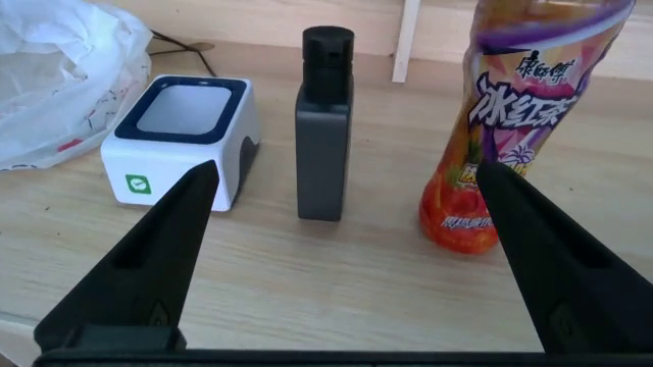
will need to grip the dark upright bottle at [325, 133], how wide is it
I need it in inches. 1.3 inches
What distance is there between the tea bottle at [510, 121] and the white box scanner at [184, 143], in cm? 21.3 centimetres
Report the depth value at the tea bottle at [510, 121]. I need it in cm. 17.6 centimetres
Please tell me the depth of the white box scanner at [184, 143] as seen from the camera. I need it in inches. 9.7 inches
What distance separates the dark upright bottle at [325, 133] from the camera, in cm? 20.8 centimetres
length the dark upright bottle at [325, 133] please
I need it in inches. 5.3 inches
